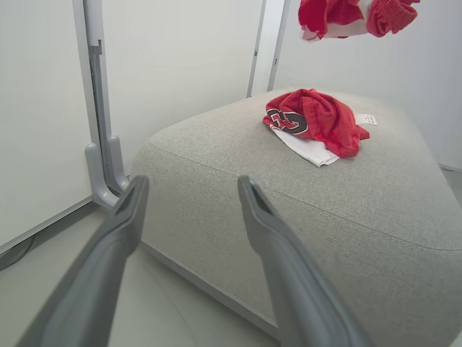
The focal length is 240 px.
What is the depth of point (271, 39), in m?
1.28
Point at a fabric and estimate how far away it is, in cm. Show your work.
Pixel: (306, 113)
Edge pixels: (310, 138), (328, 95)
Size in pixels = √((328 - 310)² + (138 - 95)²) = 47 px
True size ≈ 7.4 cm
Depth = focal length × true size / size in pixels = 240 × 7.4 / 47 = 37.8 cm
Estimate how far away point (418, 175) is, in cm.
35.2
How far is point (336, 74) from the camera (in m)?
1.18
